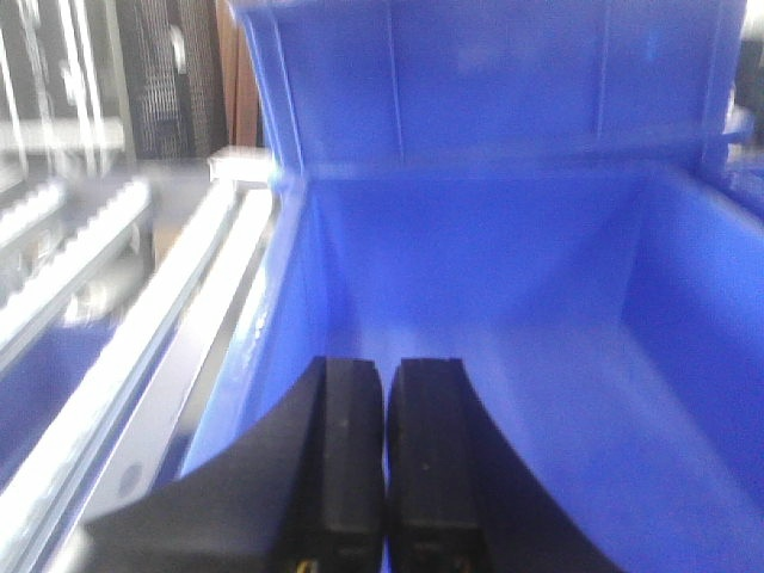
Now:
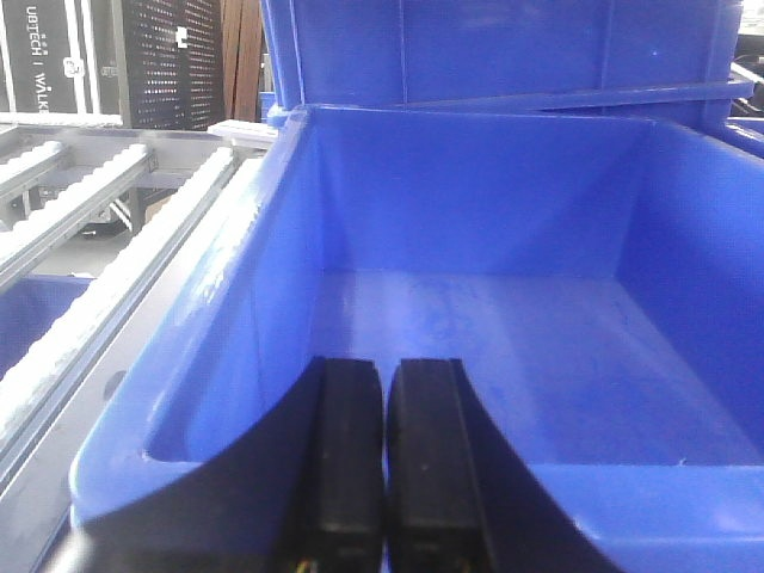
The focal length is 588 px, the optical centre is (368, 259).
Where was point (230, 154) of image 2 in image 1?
[234, 193]
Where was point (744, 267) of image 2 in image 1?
[746, 337]
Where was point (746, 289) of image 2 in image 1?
[749, 360]
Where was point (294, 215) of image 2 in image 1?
[295, 309]
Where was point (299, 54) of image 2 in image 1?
[294, 121]
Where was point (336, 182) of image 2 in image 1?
[337, 242]
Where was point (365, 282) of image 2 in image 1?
[371, 338]
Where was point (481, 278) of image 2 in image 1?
[486, 328]
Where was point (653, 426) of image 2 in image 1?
[661, 500]
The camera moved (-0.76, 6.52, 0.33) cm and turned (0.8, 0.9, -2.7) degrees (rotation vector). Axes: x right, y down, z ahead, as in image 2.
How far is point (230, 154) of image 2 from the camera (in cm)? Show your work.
In image 1: (234, 193)
Lens distortion: small
Without the rotation = (234, 193) rotated by (-0.8, -0.9, 2.7) degrees = (228, 195)
Parallax in y = 195 − 154 = 41 px
Pixels from centre = 195 − 259 = -64 px
Depth = (focal length × move down − pixels from centre × move ahead) ÷ parallax = (588 × 6.52 − (-64) × 0.33) ÷ 41 = (3833.76 − (-21.12)) ÷ 41 = 3854.88 ÷ 41 = 94.0 cm
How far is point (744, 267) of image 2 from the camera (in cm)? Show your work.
In image 1: (746, 337)
Lens distortion: small
Without the rotation = (746, 337) rotated by (-0.8, -0.9, 2.7) degrees = (730, 362)
Parallax in y = 362 − 267 = 95 px
Pixels from centre = 362 − 259 = 103 px
Depth = (focal length × move down − pixels from centre × move ahead) ÷ parallax = (588 × 6.52 − 103 × 0.33) ÷ 95 = (3833.76 − 33.99) ÷ 95 = 3799.77 ÷ 95 = 40.0 cm
